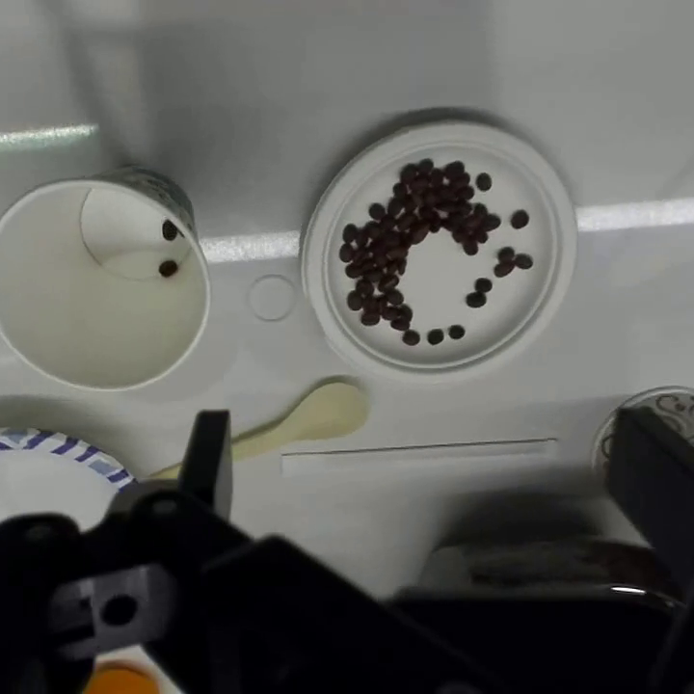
The white plate near <505, 324> is approximately 0.148 metres in width.
Straight-line distance, the cup near <94, 268> to the white plate near <505, 324>: 0.234 metres.
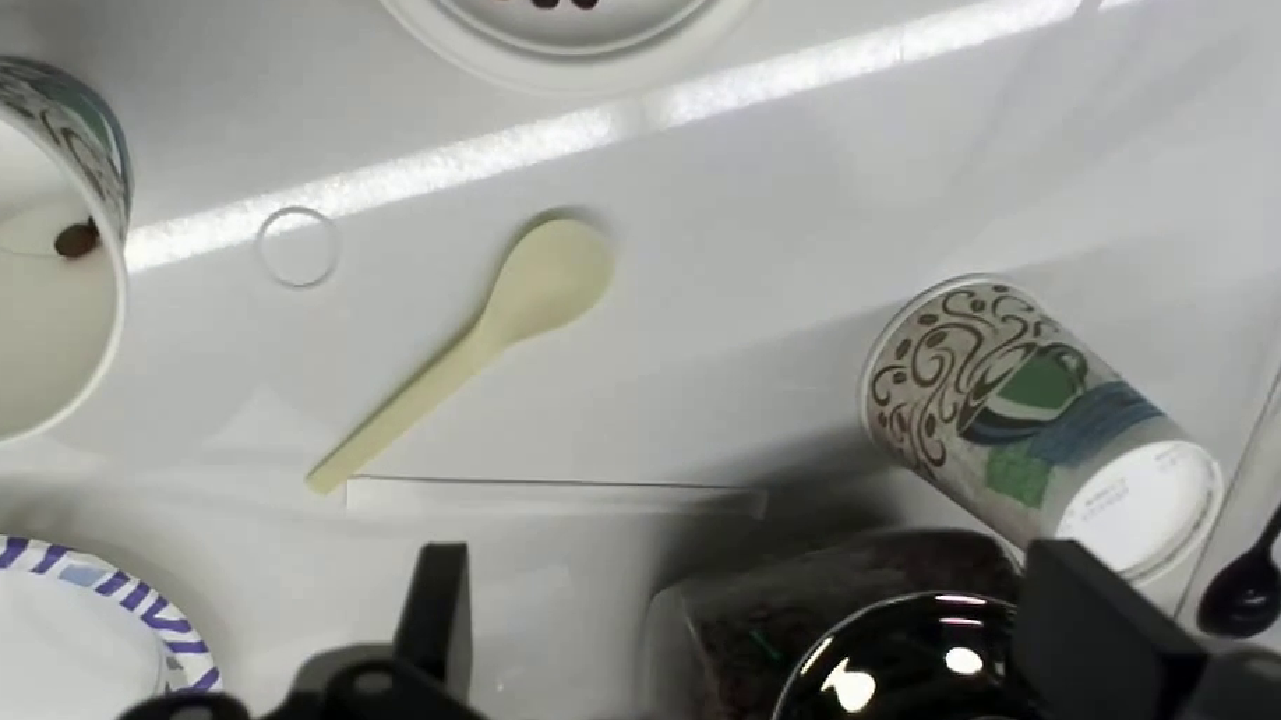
The white patterned paper cup near <998, 406> is approximately 0.067 metres in width.
Straight-line distance, the spoon near <551, 283> to the white patterned paper cup near <998, 406>: 0.163 metres.
